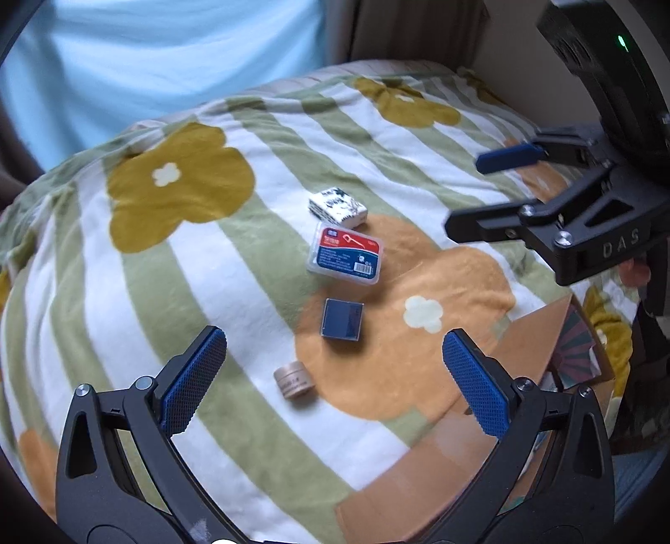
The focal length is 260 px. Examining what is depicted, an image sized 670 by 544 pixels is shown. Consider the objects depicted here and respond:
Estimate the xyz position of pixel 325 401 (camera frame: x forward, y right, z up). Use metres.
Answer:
(0.224, -0.011, -0.140)

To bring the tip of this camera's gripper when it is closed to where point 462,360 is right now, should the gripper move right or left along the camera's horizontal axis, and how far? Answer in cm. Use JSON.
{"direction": "right", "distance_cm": 5.2}

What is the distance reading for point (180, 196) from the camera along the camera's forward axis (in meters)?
0.312

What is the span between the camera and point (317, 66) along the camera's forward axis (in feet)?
2.640

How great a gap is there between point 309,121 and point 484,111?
2.041ft

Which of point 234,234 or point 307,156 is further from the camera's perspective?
point 307,156

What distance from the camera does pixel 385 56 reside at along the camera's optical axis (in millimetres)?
794

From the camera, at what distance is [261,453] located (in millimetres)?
184

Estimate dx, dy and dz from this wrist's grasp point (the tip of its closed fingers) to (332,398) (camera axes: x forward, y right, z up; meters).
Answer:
(0.096, -0.004, -0.102)

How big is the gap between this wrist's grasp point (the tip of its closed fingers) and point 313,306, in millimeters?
137

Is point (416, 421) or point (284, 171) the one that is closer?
point (416, 421)

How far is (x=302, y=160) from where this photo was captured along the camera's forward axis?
0.384 m

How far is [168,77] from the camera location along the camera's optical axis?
50.9cm

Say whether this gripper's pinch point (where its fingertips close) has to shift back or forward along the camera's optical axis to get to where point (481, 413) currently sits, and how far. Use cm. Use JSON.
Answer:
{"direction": "back", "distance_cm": 6.1}

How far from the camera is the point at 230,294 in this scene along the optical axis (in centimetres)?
24.8

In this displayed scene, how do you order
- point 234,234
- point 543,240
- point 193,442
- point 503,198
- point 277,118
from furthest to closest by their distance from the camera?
point 277,118 → point 503,198 → point 234,234 → point 193,442 → point 543,240

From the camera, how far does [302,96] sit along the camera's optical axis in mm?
510

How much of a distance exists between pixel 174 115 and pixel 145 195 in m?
0.317

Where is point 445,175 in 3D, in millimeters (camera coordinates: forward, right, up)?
(417, 194, 147)

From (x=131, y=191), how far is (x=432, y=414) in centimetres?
50.2

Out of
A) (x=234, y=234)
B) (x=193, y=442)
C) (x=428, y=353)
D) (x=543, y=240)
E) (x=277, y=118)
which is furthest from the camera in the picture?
(x=277, y=118)

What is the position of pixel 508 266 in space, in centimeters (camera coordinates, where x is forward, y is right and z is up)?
(31.3, 24.7, -1.2)

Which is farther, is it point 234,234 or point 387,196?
point 387,196

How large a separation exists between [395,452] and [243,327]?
19.4 cm

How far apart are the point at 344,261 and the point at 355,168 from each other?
19.1 cm

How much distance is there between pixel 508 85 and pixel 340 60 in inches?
32.68

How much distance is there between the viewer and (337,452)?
7.57 inches
